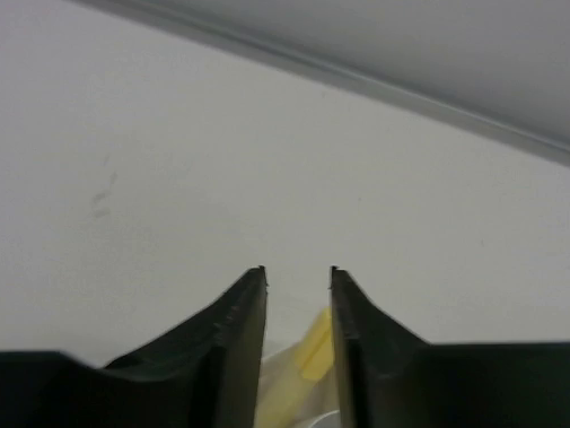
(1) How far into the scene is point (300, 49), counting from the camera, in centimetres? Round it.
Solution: ~54 cm
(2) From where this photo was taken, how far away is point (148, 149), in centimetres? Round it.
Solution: ~42 cm
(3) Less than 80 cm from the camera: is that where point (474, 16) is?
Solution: Yes
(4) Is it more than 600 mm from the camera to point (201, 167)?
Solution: No
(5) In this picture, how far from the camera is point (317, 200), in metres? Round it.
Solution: ~0.43 m
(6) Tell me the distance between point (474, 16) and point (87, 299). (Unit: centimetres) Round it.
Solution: ~47 cm
